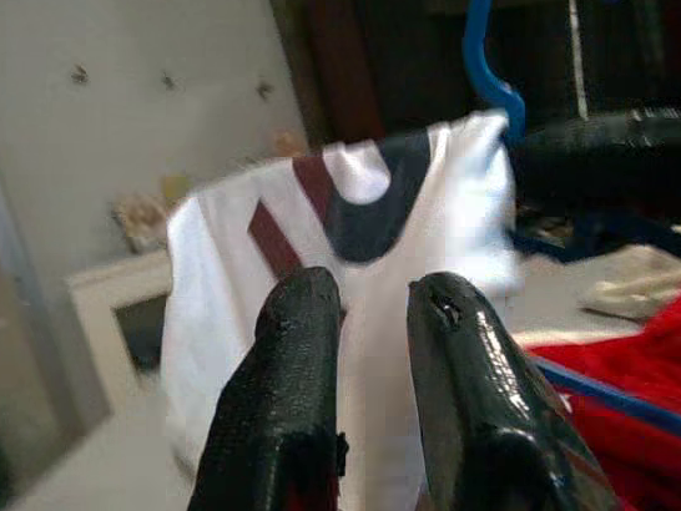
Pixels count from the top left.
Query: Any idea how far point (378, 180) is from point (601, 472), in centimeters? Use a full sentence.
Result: The distance of point (378, 180) from point (601, 472) is about 15.5 centimeters.
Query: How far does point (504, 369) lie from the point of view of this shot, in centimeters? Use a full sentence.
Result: Relative to the camera, point (504, 369) sits at a depth of 6.6 centimeters.
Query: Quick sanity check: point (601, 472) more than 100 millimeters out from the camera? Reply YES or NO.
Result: NO
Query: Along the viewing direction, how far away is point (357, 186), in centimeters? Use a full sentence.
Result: The z-distance from the camera to point (357, 186) is 21.3 centimeters.
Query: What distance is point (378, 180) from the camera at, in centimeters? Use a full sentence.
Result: From the viewpoint of this photo, point (378, 180) is 20.5 centimeters away.
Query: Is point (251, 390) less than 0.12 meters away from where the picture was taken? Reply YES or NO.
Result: YES
